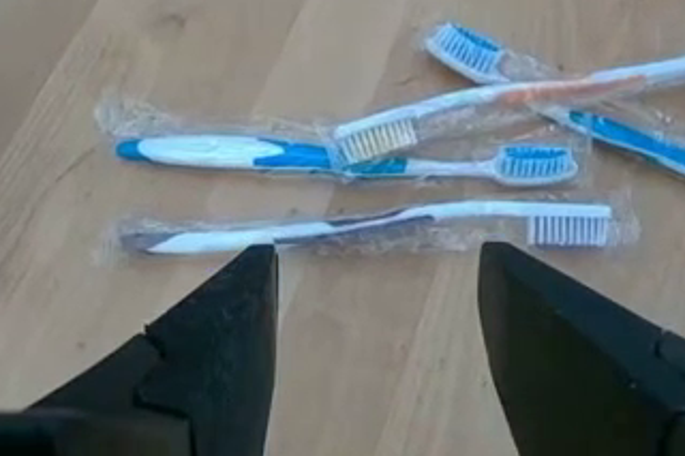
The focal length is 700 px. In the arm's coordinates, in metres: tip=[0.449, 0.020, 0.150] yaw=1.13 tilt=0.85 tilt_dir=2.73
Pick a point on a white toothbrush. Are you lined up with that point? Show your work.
White toothbrush: at (568, 225)
Going straight down, the gripper lands at: (355, 406)
Offset right in the picture ≈ 0.081 m
Offset up in the picture ≈ 0.061 m
Picture right, in the arm's axes = (cos(yaw), sin(yaw)) = (cos(1.13), sin(1.13)) = (0.427, 0.904)
Picture up, in the arm's axes = (-sin(yaw), cos(yaw)) = (-0.904, 0.427)
Move = offset right × picture right + offset up × picture up = 0.081 × (0.427, 0.904) + 0.061 × (-0.904, 0.427) = (-0.021, 0.099) m
Goal = tip + move = (0.449, 0.020) + (-0.021, 0.099) = (0.428, 0.119) m
Distance to move = √((-0.021)² + 0.099²) = 0.101 m
Lined up (within 0.02 m)? 0.101 ≥ 0.02, so no
